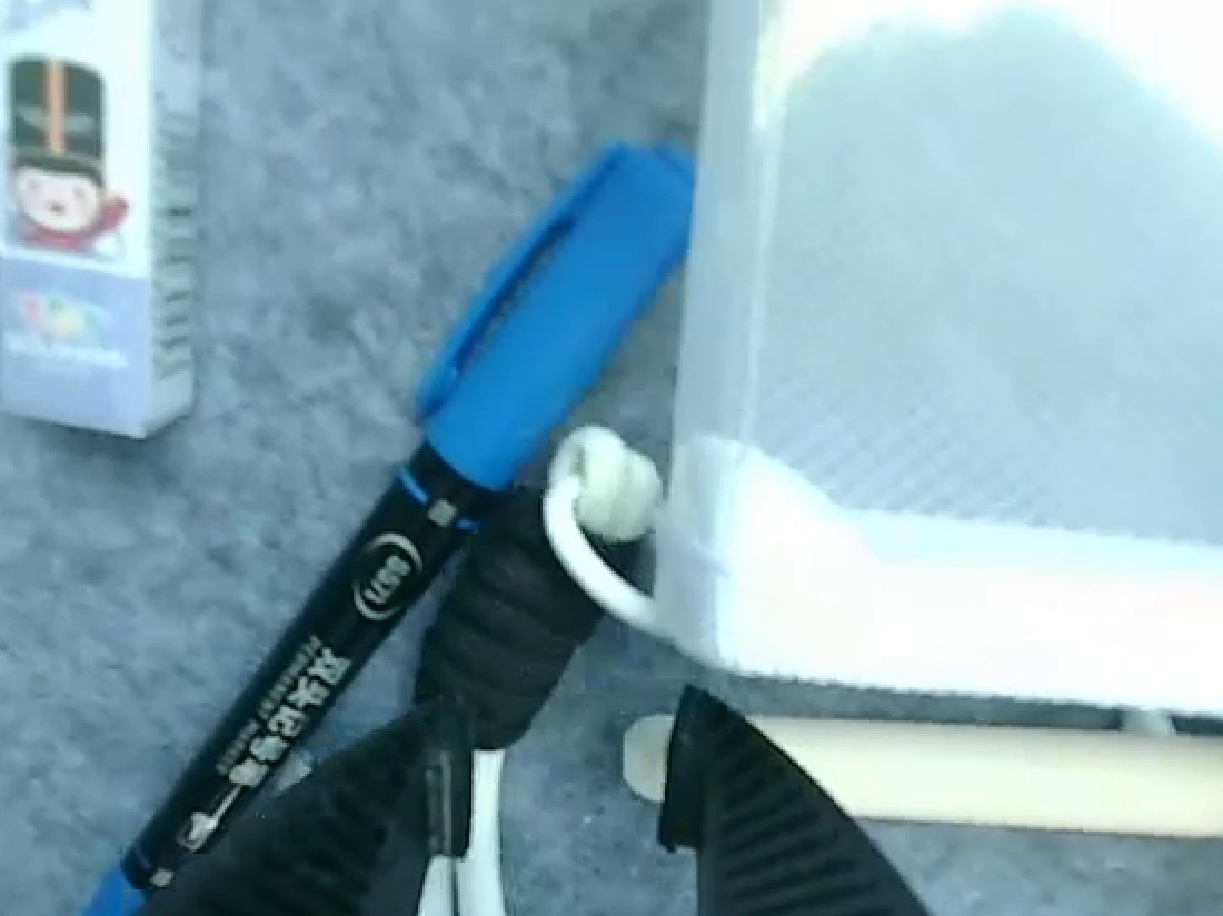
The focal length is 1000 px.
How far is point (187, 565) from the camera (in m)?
0.129
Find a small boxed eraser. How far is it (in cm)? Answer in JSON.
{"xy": [81, 212], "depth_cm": 10.2}
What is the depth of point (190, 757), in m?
0.138
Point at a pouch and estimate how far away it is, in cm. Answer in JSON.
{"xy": [959, 334], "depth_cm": 11.3}
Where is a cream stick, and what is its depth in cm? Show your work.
Location: (915, 768)
Endpoints: (985, 823), (991, 728)
Size in pixels = √((991 - 985)² + (823 - 728)²) = 95 px
Real size ≈ 1.2 cm
Depth = focal length · real size / size in pixels = 1000 · 1.2 / 95 = 12.6 cm
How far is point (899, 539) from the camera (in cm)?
11.9
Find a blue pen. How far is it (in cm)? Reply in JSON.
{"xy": [472, 512], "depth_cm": 11.5}
